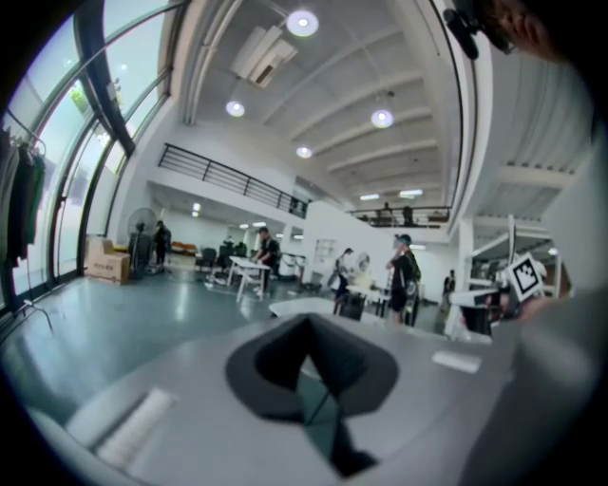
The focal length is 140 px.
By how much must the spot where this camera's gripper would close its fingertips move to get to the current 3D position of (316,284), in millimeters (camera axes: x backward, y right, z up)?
(-4940, 452, -1405)

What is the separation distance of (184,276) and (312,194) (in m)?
7.489

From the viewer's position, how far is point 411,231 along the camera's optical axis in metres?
4.703

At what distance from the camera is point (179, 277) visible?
272.4 cm

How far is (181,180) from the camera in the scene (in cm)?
322.6

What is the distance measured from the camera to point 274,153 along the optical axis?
5.324m

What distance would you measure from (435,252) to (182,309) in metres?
7.584

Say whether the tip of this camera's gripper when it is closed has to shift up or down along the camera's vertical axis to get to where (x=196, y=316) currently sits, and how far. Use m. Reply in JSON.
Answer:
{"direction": "down", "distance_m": 0.926}

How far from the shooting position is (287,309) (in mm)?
921

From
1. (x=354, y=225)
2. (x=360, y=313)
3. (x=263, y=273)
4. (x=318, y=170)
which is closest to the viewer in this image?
(x=360, y=313)

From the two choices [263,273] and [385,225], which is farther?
[385,225]

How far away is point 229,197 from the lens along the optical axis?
4285 mm

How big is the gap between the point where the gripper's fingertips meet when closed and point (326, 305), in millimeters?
1161

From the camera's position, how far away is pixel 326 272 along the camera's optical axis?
4.916m

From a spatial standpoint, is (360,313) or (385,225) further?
(385,225)

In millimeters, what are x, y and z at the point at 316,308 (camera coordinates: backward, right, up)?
(-1053, 99, -498)

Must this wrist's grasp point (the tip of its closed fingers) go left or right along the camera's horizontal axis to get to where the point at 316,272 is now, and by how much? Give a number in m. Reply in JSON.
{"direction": "right", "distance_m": 0.453}

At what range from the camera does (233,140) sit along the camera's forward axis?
13.620 feet

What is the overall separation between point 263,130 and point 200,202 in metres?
3.788

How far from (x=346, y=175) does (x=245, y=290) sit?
25.041 ft

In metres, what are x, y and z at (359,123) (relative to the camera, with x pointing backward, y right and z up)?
(-4.277, 2.104, 4.580)

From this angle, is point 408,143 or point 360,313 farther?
point 408,143

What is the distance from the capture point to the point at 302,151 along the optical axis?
4837 millimetres

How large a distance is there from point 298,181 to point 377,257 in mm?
5486

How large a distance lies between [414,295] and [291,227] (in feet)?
16.975

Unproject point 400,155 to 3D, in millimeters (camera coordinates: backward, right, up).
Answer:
(-4974, 4221, 3914)

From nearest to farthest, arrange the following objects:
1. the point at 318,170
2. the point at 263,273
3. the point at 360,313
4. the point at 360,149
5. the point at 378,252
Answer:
the point at 360,313, the point at 263,273, the point at 378,252, the point at 360,149, the point at 318,170
